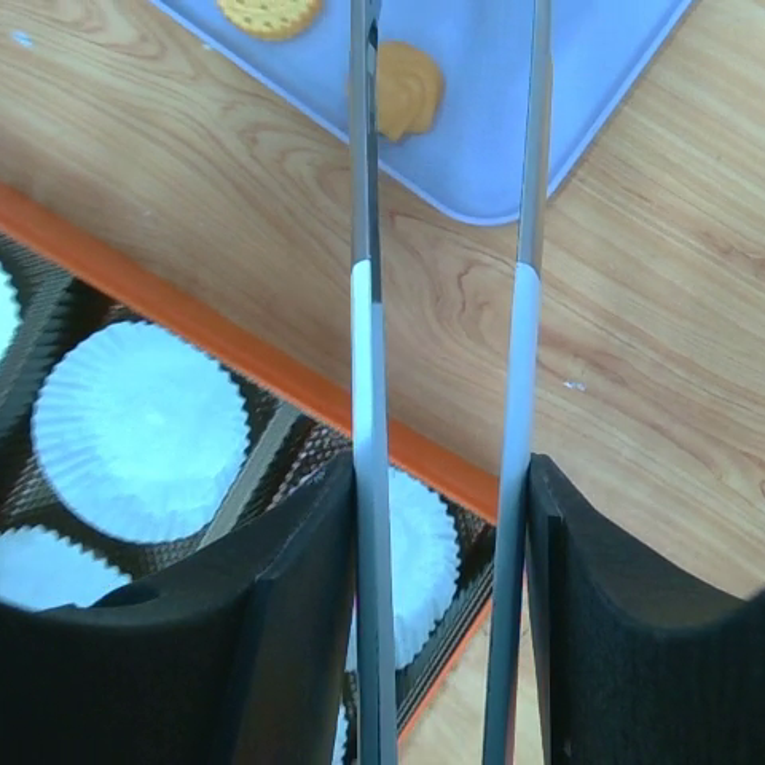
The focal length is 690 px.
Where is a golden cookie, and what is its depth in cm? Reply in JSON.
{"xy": [410, 83], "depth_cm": 29.1}
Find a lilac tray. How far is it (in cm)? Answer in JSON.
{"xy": [456, 163], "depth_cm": 30.3}
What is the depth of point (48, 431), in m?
0.29
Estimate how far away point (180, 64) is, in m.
0.30
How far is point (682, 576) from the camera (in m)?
0.08
